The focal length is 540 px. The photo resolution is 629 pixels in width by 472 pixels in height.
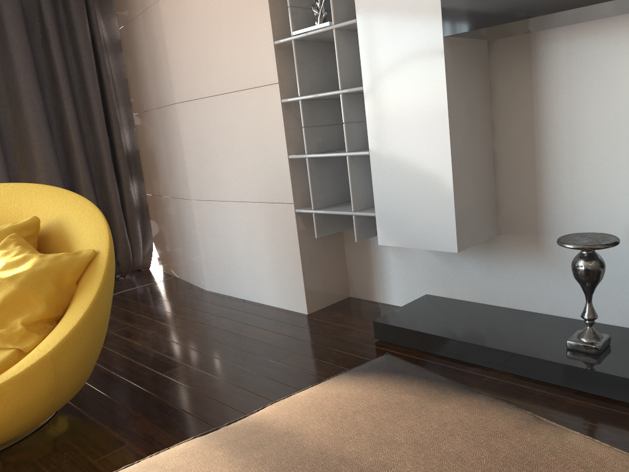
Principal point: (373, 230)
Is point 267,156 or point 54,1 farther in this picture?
point 54,1

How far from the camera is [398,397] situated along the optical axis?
1401 millimetres

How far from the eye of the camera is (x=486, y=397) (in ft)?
4.67

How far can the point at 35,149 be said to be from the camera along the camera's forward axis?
13.3 ft

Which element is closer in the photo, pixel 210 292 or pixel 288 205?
pixel 288 205

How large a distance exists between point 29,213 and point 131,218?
212 cm

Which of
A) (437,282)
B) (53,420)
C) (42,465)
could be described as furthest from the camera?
(437,282)

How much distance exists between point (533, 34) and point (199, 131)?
2320mm

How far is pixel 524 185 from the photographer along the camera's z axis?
2.63m

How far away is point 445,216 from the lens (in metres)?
2.51

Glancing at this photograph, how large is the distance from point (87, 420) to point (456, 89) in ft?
7.06

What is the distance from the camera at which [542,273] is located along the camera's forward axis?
8.77 feet

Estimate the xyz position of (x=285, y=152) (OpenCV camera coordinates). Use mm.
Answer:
(-520, -461, 3173)

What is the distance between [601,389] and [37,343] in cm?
218

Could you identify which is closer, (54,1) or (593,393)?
(593,393)

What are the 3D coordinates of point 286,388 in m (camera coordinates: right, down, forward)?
(-0.39, 0.71, 2.42)

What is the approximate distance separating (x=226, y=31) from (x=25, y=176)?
2074 mm

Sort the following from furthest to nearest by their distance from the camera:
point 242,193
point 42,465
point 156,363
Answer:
1. point 242,193
2. point 156,363
3. point 42,465

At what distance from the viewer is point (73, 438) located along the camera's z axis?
2171 mm

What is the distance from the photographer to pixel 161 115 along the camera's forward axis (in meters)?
4.13

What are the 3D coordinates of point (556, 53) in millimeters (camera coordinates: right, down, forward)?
(811, -789, 2403)

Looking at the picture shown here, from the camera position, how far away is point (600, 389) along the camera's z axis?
2083 millimetres

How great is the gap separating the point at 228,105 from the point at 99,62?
170 cm
